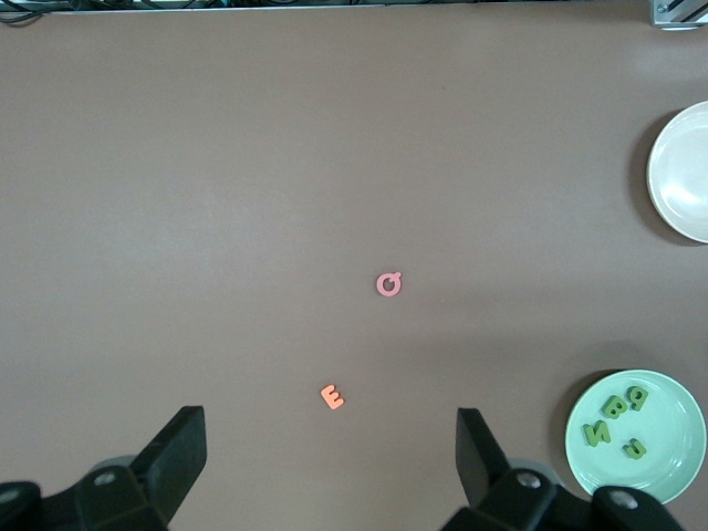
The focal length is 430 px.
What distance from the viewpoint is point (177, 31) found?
59.6 centimetres

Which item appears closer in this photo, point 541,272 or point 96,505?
point 96,505

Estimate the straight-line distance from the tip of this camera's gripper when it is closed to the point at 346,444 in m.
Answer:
0.486

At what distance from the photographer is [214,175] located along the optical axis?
1.971 feet

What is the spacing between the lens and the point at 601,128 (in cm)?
61.0

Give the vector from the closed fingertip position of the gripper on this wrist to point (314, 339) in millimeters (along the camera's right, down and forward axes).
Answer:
(-50, 35, 445)

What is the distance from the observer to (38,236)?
0.598m

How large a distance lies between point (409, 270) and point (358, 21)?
14.11 inches

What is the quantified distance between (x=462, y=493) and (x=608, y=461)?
0.216m

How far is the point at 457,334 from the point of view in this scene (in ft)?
2.009

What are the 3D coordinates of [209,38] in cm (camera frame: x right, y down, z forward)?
(-20.8, -32.6, 59.7)

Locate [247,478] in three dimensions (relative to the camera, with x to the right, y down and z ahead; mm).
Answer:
(-158, 299, 611)

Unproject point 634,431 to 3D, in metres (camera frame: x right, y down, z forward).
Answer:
(0.401, 0.234, 0.615)

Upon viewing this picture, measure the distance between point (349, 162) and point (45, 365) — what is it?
517 mm

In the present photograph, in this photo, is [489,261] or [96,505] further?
[489,261]

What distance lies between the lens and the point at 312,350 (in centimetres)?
60.9

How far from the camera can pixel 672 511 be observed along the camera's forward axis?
0.622 m

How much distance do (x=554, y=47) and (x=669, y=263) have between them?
1.160ft

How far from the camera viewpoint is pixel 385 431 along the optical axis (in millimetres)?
613

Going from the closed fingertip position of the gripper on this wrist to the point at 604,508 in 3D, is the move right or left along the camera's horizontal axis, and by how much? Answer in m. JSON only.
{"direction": "right", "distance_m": 0.065}

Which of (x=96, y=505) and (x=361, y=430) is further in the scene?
(x=361, y=430)

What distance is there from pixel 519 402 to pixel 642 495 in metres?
0.564

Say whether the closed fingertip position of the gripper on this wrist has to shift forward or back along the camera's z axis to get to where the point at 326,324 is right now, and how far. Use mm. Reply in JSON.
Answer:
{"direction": "forward", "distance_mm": 445}

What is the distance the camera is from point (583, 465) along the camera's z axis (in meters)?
0.607

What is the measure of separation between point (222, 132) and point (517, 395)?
56.2cm
